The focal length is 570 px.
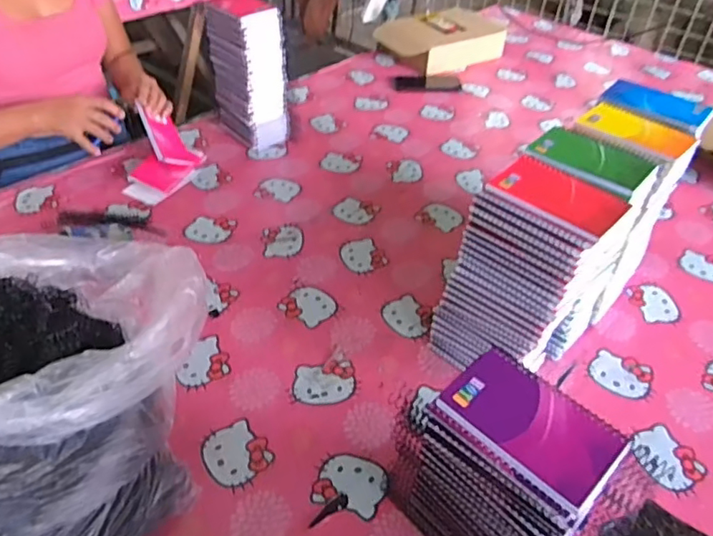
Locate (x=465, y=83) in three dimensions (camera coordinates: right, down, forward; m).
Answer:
(0.283, -0.478, 1.485)

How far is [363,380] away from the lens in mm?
775

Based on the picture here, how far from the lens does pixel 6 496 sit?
0.492m

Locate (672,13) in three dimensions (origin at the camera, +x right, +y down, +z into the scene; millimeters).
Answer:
(946, -760, 1715)

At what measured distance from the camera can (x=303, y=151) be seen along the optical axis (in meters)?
1.231

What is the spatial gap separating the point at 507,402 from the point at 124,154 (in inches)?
38.85

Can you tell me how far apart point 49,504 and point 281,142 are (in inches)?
34.10

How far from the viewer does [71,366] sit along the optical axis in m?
0.549

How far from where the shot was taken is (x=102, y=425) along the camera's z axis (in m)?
0.560

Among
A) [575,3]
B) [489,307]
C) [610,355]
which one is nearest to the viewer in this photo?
[489,307]

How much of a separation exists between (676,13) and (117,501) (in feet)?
6.300

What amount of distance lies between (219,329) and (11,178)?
0.637 m

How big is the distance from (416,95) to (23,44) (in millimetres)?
857

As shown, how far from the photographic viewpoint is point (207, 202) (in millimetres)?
1069

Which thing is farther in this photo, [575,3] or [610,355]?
[575,3]

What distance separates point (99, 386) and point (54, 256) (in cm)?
23.1

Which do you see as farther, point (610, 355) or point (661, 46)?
point (661, 46)

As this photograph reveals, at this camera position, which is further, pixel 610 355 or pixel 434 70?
pixel 434 70

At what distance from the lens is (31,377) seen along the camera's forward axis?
1.692ft

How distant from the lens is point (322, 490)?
2.151 ft

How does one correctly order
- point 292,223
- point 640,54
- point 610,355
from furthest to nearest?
point 640,54 > point 292,223 > point 610,355

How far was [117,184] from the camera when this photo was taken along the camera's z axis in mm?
1113

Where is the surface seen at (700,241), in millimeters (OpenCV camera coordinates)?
(624, -47, 1039)
